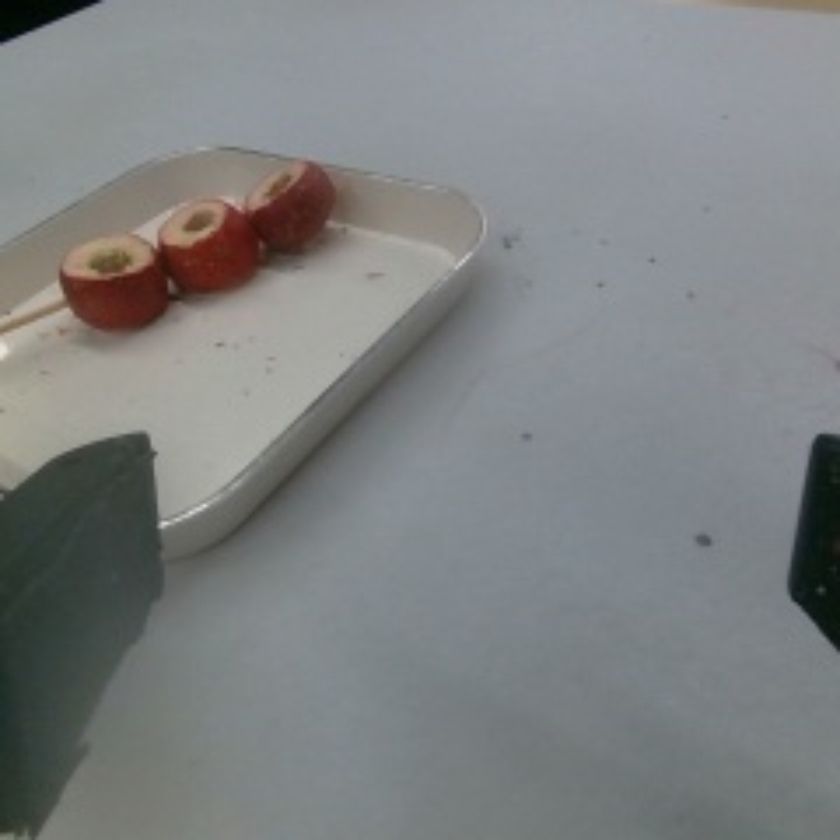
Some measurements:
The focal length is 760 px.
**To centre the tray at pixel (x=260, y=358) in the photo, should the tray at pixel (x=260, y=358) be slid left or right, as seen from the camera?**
right

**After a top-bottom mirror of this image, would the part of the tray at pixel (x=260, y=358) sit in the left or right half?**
left

